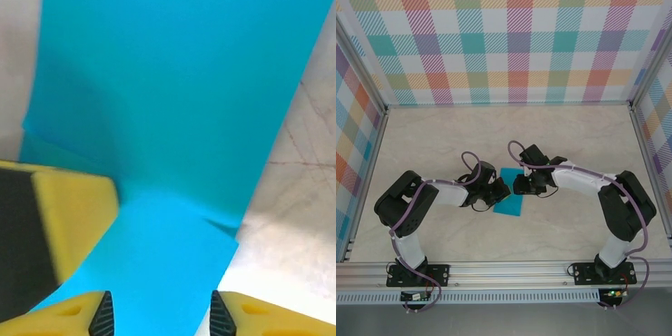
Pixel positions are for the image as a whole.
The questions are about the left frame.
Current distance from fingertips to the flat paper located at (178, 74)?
About 7.5 centimeters.
